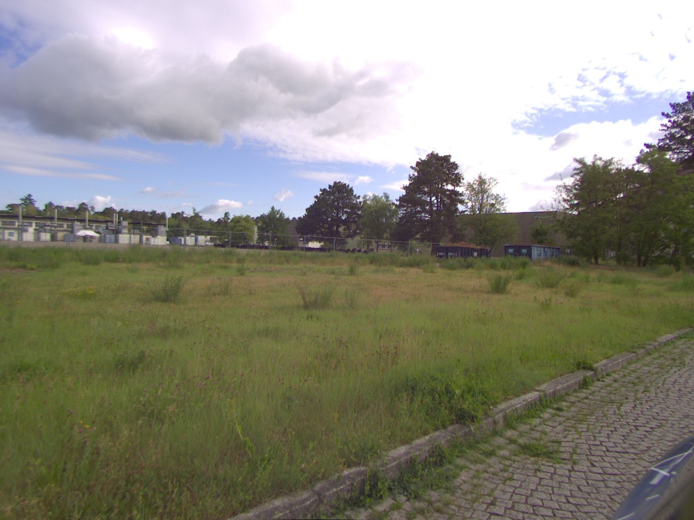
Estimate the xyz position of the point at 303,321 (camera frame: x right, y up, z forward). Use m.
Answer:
(-0.77, -1.02, 7.46)

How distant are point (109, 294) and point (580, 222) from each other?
39.5 meters

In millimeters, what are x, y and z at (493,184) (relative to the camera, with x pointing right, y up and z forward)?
(24202, 12151, 73205)

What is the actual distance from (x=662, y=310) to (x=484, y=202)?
6896 centimetres

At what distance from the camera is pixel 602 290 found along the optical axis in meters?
15.8

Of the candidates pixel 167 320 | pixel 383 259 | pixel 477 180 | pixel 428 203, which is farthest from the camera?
pixel 477 180

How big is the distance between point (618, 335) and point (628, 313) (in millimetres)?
3246

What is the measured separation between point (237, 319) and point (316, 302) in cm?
228

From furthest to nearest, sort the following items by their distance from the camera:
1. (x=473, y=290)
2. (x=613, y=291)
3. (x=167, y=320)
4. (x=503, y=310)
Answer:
1. (x=613, y=291)
2. (x=473, y=290)
3. (x=503, y=310)
4. (x=167, y=320)

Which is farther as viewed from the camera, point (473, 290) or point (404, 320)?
point (473, 290)

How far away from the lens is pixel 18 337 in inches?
205

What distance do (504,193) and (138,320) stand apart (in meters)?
74.8

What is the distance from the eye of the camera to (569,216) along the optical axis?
40.2 m

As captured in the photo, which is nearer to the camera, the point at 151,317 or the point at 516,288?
the point at 151,317

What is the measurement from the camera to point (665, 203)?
3551 cm

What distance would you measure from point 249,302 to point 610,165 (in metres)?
39.1

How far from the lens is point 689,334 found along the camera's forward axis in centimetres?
899

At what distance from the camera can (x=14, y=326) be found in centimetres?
559

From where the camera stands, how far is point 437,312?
30.8ft

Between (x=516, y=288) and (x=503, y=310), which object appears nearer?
(x=503, y=310)

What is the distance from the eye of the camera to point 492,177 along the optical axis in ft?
250

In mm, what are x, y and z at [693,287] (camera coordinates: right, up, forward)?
(13181, -988, 17390)

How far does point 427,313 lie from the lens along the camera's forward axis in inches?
361
